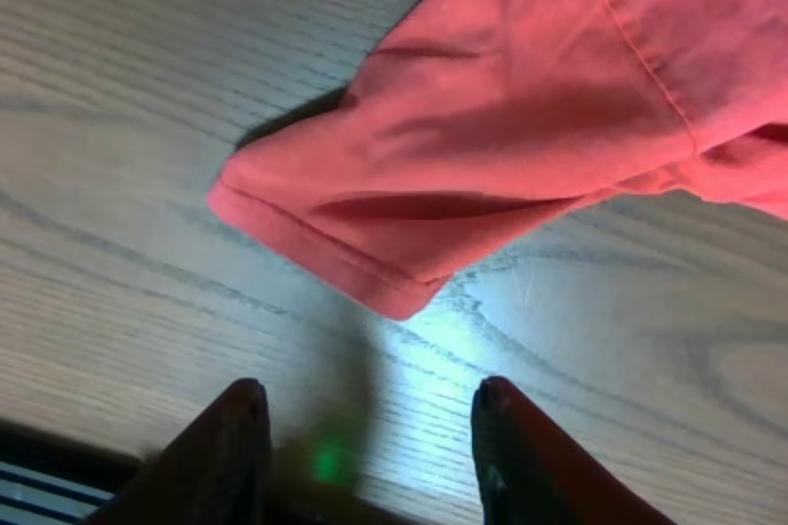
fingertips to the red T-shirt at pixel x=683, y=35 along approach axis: 14.5 centimetres
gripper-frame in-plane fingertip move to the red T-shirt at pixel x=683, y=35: 11.3 centimetres right / 3.2 centimetres up
